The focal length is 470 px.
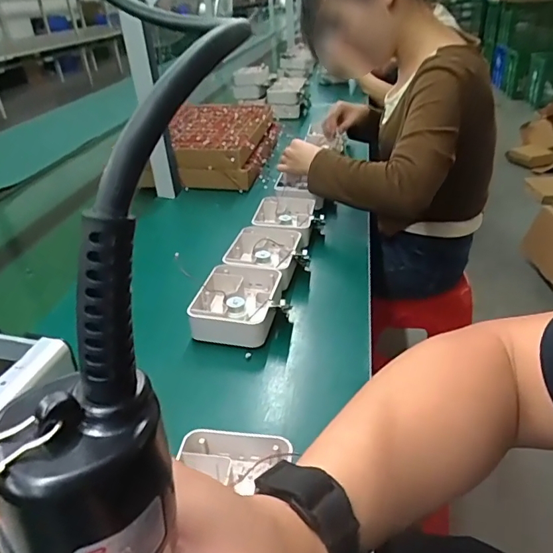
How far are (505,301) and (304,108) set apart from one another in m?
1.057

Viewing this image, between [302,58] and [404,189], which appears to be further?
[302,58]

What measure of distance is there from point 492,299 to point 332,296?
4.417ft

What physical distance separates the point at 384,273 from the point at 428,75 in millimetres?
446

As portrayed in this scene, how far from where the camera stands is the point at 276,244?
75.3 centimetres

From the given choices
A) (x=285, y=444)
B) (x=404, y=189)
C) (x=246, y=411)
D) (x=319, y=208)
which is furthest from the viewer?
(x=319, y=208)

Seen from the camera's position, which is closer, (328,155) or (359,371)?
(359,371)

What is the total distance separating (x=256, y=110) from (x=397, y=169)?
0.631 metres

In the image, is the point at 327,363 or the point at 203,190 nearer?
the point at 327,363

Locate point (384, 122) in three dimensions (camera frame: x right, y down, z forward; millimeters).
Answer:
(225, -323, 986)

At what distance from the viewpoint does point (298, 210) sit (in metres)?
0.873

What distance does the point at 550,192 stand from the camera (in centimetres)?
237.2

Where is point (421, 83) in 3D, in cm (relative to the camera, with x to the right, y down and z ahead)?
(23.7, -31.6, 77.1)

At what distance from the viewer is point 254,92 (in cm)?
153.9

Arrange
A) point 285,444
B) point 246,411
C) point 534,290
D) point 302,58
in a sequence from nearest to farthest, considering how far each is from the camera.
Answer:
1. point 285,444
2. point 246,411
3. point 534,290
4. point 302,58

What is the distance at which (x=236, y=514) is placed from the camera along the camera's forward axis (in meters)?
0.161

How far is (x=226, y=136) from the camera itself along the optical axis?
3.416 feet

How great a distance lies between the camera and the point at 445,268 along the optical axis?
1.068 m

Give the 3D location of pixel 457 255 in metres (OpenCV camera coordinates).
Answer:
(0.402, -0.046, 1.045)

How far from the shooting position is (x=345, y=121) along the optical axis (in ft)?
3.394

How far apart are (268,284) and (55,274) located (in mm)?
497

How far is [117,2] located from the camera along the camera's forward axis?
8.27 inches

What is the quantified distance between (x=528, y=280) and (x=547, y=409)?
1731 mm
